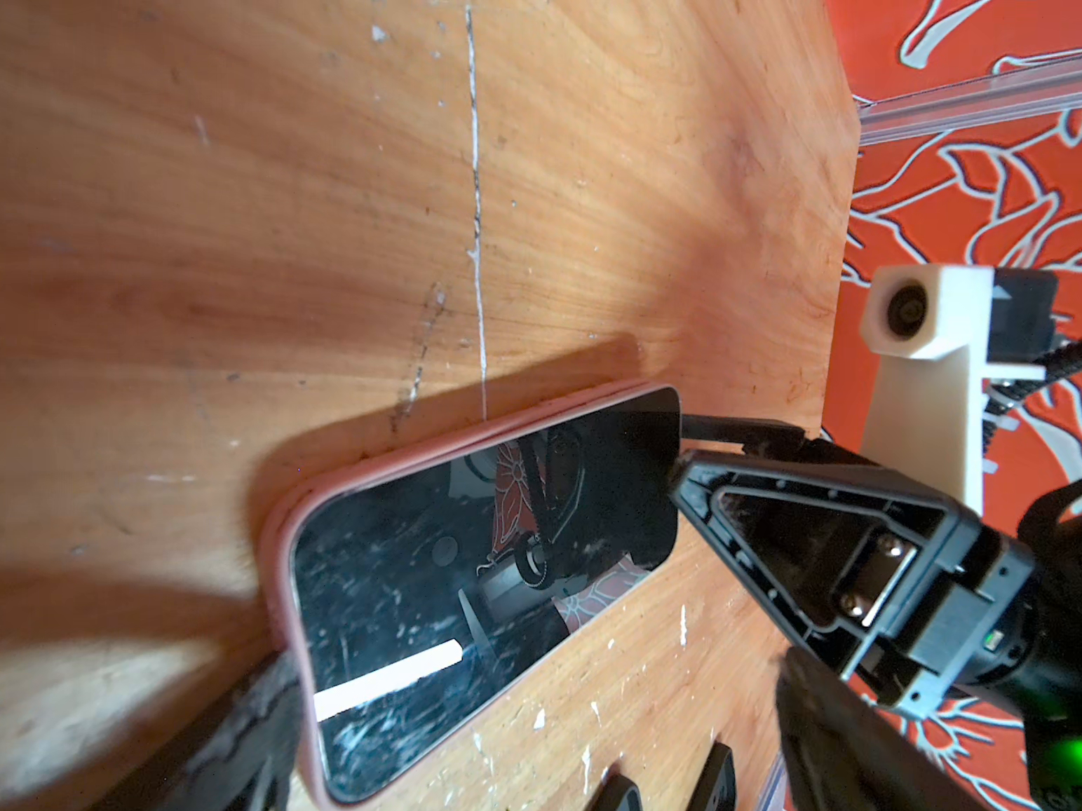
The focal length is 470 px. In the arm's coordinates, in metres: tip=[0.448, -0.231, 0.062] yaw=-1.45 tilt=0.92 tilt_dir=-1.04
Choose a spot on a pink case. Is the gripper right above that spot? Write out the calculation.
Pink case: at (285, 554)
Spot straight below the gripper: (424, 615)
Error right in the image ≈ -0.029 m
Error up in the image ≈ 0.024 m
Image right, in the arm's axes = (cos(yaw), sin(yaw)) = (cos(-1.45), sin(-1.45)) = (0.121, -0.993)
Image up, in the arm's axes = (-sin(yaw), cos(yaw)) = (0.993, 0.121)
Move = error right * image right + error up * image up = -0.029 * (0.121, -0.993) + 0.024 * (0.993, 0.121) = (0.020, 0.032) m
Goal = tip + move = (0.448, -0.231) + (0.020, 0.032) = (0.468, -0.199) m
Distance to move = sqrt(0.020^2 + 0.032^2) = 0.038 m
Lined up (within 0.02 m)? 0.038 >= 0.02, so no
